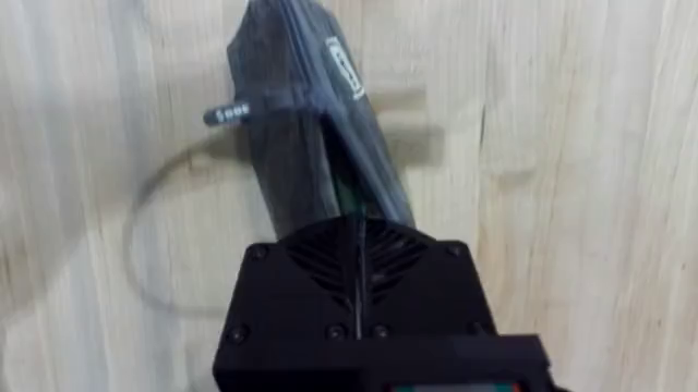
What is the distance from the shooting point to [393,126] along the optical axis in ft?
0.955

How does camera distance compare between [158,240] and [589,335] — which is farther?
[589,335]

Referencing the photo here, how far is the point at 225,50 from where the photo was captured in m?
0.266

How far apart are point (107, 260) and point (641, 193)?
0.419m

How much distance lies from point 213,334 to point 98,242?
105 millimetres

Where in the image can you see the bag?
(300, 130)

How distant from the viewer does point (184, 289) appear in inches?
11.52

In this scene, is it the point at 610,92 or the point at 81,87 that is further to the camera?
the point at 610,92

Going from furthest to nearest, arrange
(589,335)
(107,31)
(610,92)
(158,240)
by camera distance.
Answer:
1. (589,335)
2. (610,92)
3. (158,240)
4. (107,31)

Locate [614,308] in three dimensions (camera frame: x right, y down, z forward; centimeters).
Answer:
(22.9, 10.4, 35.0)

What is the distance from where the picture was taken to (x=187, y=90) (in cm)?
26.7

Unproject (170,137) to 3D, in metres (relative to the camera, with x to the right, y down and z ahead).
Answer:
(-0.125, -0.036, 0.271)

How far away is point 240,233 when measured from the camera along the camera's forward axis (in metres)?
0.291

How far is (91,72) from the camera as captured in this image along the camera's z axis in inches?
10.11

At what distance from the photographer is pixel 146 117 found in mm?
267

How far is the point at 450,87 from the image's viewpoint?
291mm

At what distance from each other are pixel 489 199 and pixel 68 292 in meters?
0.316

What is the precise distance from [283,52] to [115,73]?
5.00 inches
